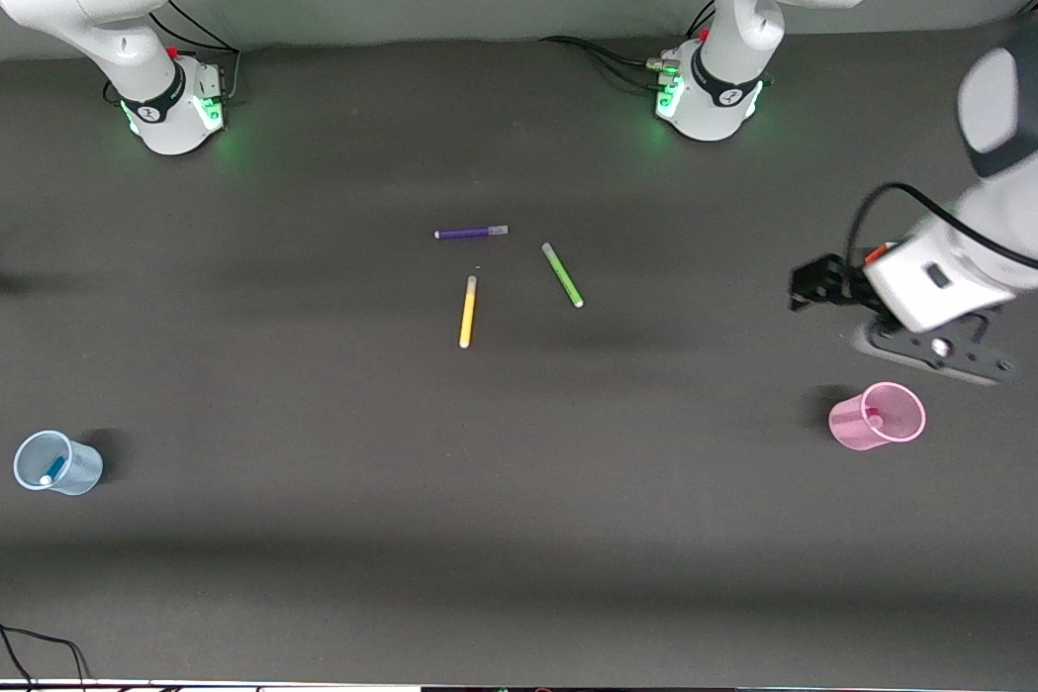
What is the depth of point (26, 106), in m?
1.332
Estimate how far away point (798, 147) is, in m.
1.216
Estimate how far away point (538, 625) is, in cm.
94.7
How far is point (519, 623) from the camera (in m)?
0.952
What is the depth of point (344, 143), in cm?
125.4
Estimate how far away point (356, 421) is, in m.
1.069
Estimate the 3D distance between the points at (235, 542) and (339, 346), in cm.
35.5
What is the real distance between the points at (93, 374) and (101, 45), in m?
0.540
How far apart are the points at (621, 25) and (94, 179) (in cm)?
109.8
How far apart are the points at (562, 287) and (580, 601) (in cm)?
50.9
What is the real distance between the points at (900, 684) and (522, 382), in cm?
66.8
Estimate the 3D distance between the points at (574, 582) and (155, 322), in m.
0.823
